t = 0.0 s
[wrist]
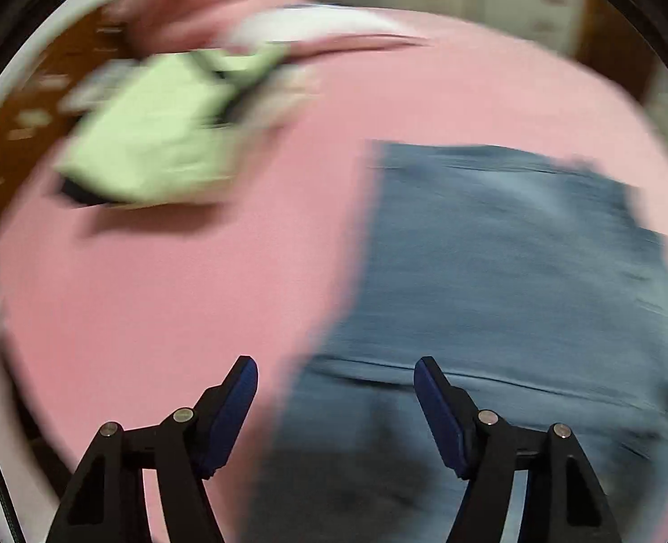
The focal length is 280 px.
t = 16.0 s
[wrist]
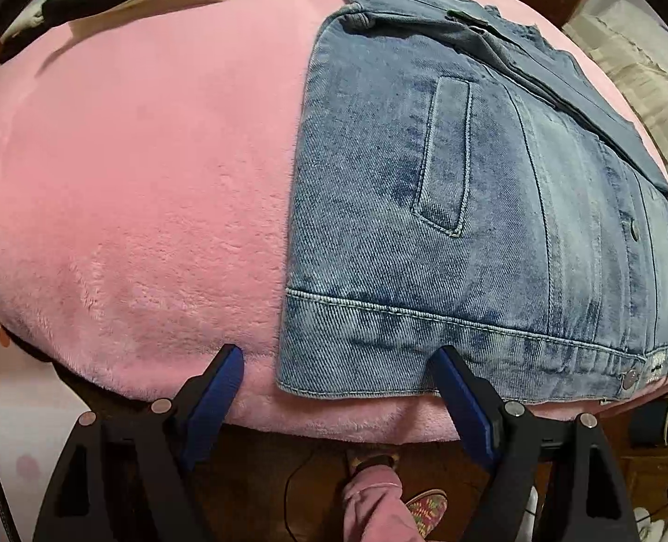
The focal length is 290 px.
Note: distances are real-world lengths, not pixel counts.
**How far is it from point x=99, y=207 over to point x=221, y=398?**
10.8cm

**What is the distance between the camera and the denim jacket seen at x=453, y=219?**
12.1cm

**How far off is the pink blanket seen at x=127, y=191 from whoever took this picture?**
10.7cm

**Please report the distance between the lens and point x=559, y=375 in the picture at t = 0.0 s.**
12.7cm

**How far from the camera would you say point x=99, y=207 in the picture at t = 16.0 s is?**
10.2cm

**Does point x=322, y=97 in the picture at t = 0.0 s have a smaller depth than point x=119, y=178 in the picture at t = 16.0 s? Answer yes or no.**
no

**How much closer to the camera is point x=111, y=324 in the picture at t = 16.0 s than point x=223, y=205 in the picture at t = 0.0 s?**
19.9cm

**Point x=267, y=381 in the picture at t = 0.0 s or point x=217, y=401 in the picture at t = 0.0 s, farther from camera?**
point x=267, y=381 in the picture at t = 0.0 s

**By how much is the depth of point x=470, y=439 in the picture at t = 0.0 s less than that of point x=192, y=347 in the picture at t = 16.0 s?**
4.0cm

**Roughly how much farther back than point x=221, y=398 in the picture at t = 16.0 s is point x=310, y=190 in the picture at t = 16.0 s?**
3.2cm

